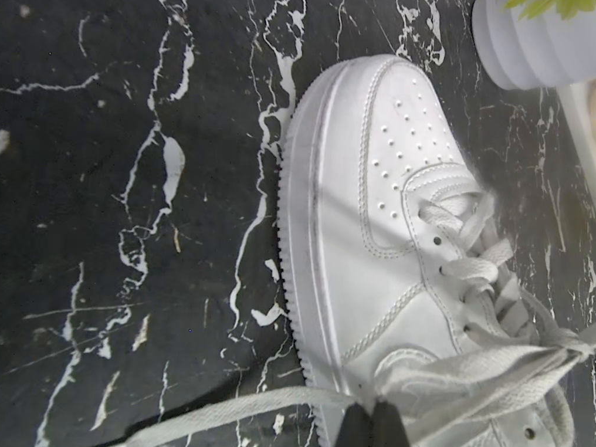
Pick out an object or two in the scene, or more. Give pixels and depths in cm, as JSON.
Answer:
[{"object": "worktop", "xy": [37, 163], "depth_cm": 15.8}, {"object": "sneaker", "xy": [359, 235], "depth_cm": 17.7}]

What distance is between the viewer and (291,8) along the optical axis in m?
0.22

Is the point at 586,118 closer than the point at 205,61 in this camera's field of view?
No

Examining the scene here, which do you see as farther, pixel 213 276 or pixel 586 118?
pixel 586 118

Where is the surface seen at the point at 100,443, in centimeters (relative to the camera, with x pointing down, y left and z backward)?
(7.3, 6.8, -16.1)

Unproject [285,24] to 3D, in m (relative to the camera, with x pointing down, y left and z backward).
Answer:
(-0.104, 0.005, -0.218)

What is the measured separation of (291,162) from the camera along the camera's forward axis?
20.0 cm

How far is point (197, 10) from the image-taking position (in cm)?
19.2

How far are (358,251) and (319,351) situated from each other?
4.7 centimetres

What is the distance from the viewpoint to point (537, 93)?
1.283 ft

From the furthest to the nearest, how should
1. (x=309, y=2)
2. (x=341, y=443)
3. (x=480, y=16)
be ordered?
(x=480, y=16) > (x=309, y=2) > (x=341, y=443)

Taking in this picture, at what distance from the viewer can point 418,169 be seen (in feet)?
0.59

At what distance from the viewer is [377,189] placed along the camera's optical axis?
0.586 ft

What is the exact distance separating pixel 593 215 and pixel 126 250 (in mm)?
534

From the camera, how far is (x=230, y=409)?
0.604ft

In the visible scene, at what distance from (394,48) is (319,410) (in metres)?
0.22

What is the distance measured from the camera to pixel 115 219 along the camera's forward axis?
169 millimetres

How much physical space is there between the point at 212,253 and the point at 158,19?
0.324 ft
